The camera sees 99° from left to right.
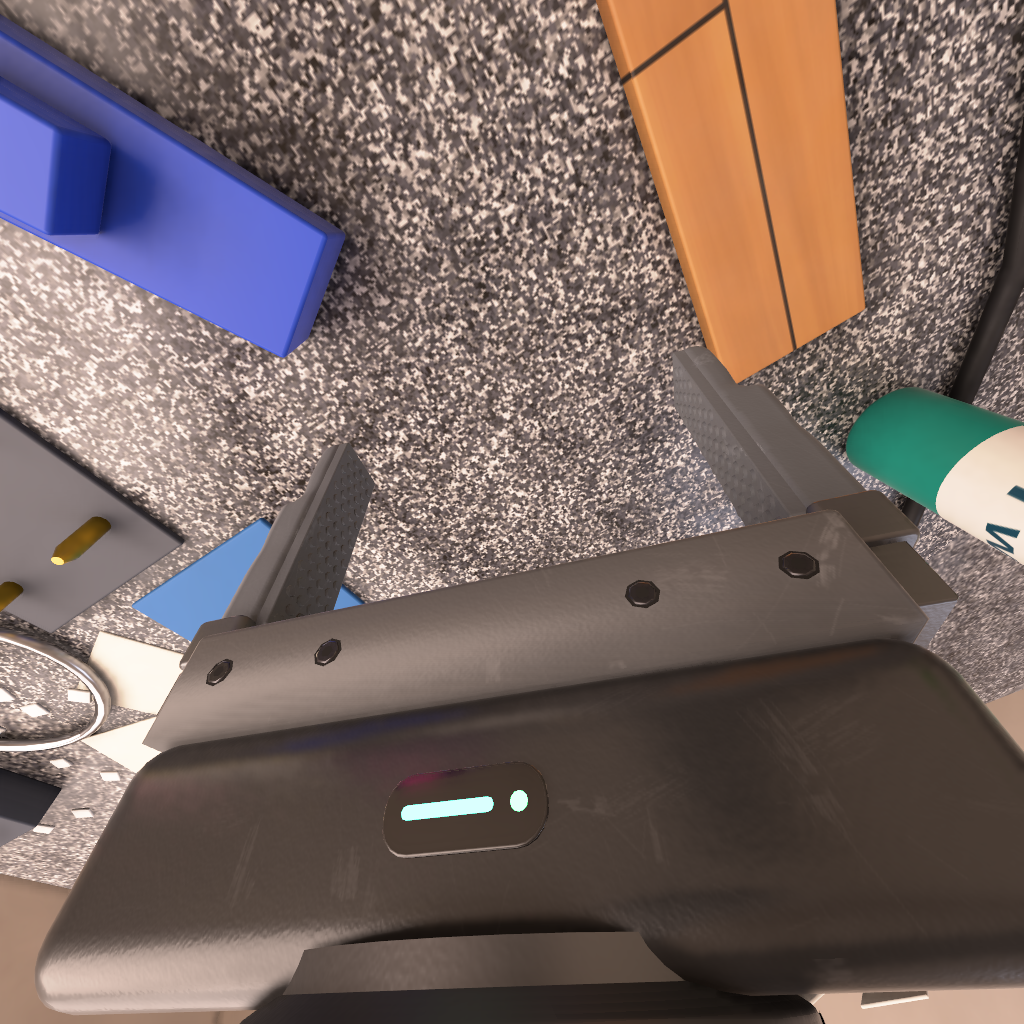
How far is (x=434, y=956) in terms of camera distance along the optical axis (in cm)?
3.7

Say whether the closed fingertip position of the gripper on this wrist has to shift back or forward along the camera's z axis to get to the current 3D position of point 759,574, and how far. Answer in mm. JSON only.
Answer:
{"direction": "back", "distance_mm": 92}

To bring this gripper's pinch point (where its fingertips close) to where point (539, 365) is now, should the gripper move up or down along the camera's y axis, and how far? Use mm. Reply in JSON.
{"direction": "up", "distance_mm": 61}

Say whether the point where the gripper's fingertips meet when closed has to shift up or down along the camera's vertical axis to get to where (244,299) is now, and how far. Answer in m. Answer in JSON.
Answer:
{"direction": "up", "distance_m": 0.064}

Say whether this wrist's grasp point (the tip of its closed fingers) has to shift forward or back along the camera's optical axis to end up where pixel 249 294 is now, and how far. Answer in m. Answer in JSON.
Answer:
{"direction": "forward", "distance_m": 0.043}

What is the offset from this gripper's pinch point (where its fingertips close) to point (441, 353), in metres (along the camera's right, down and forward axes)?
(-0.041, -0.064, 0.110)

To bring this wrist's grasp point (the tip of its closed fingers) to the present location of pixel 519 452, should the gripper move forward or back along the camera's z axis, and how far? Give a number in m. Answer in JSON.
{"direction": "forward", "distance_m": 0.153}

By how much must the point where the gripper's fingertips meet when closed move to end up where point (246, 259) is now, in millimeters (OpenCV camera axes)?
(-112, -78, 36)

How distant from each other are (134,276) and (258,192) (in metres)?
0.065

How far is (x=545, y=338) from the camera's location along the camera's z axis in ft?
0.870

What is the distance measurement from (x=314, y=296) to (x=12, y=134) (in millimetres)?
98

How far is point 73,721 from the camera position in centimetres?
39.0

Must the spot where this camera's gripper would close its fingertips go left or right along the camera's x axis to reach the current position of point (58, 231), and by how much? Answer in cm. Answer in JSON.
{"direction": "left", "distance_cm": 16.1}

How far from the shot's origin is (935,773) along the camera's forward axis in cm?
4.0

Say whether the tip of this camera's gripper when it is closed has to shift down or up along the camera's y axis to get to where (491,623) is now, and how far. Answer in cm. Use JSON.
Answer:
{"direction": "down", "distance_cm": 4.7}

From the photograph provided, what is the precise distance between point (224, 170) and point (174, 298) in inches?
2.24

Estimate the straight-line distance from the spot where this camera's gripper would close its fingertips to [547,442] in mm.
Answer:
154

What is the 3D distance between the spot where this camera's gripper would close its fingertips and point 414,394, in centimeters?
14.2

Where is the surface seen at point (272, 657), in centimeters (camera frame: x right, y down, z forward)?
(-4.0, 2.4, 7.4)

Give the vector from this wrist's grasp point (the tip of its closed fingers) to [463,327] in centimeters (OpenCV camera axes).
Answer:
(-2.7, -7.7, 10.4)
